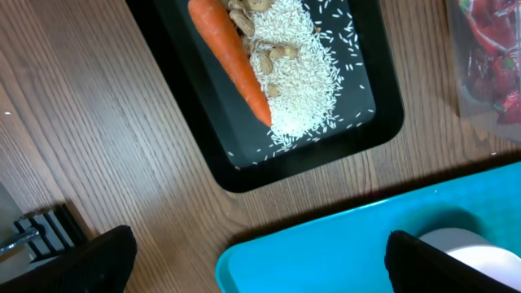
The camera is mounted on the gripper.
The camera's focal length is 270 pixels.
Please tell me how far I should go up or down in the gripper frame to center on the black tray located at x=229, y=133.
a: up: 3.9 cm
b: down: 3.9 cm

b

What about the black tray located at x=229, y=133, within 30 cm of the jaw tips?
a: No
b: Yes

b

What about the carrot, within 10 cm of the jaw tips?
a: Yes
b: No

b

